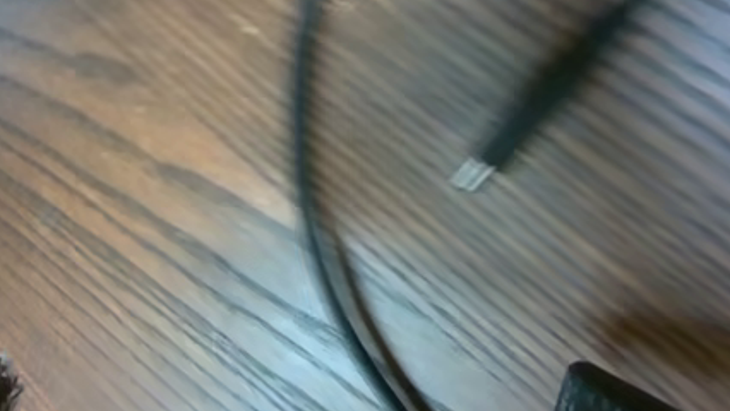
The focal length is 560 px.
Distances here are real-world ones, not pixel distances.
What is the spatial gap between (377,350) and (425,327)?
0.54 inches

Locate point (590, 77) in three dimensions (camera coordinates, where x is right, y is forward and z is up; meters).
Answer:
(0.041, 0.109, 0.024)

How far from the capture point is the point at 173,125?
143mm

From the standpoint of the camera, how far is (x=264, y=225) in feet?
0.46

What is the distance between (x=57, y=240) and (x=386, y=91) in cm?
11.9

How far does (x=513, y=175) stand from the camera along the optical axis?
117 millimetres

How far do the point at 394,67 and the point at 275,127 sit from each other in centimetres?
3.3

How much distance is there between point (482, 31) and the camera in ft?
0.37

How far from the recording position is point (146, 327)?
16.1 cm

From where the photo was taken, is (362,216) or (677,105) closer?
(677,105)

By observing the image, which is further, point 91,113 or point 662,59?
point 91,113

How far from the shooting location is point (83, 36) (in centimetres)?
14.8

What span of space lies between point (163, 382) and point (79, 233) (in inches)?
2.08

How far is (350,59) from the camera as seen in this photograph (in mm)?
123

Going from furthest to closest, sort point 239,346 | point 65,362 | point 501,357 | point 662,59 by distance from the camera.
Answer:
point 65,362
point 239,346
point 501,357
point 662,59

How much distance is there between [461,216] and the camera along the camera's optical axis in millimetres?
122

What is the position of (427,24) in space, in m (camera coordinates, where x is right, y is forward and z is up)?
(0.013, 0.116, 0.037)

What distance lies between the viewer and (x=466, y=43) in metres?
0.11

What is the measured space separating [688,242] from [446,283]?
0.04 meters

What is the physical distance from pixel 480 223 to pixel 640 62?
4.2 cm

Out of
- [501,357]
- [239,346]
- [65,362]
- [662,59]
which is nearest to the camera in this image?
[662,59]

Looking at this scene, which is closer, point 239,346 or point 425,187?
point 425,187

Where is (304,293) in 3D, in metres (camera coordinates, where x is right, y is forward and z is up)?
(-0.015, 0.139, -0.022)
